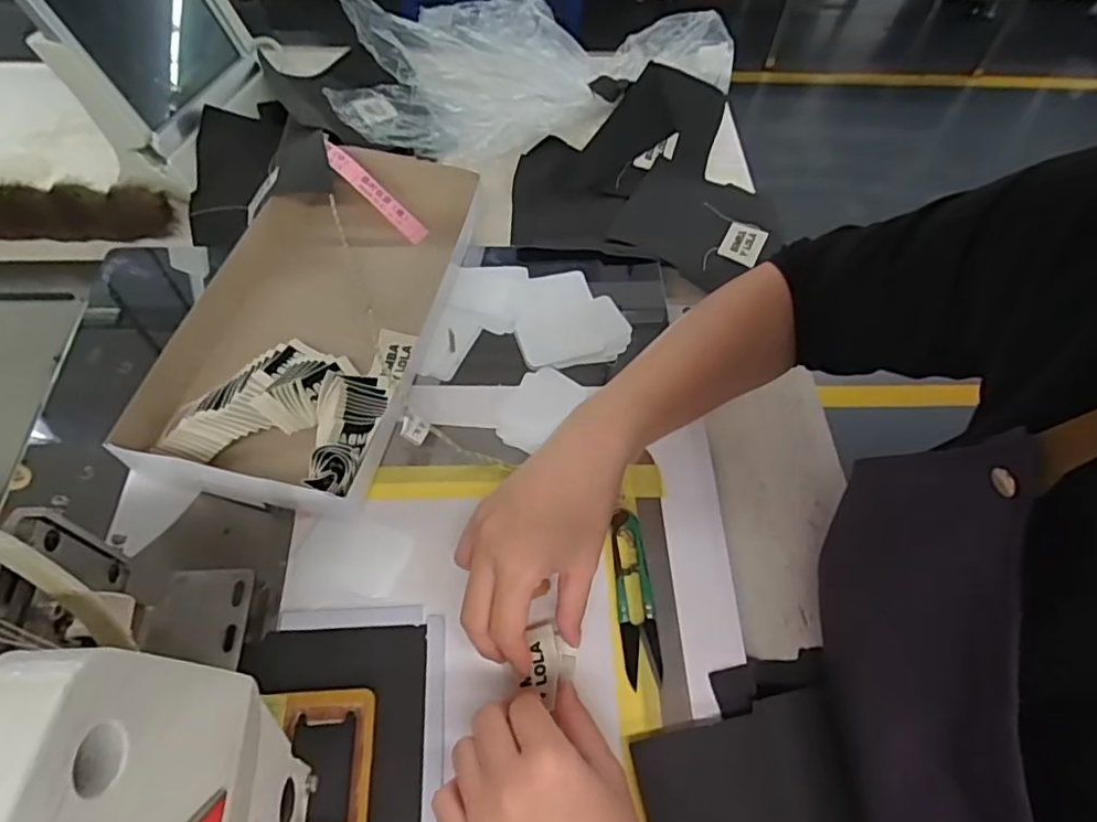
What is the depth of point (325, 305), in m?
0.455
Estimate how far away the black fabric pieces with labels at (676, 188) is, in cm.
59.2
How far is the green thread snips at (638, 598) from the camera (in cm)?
38.8
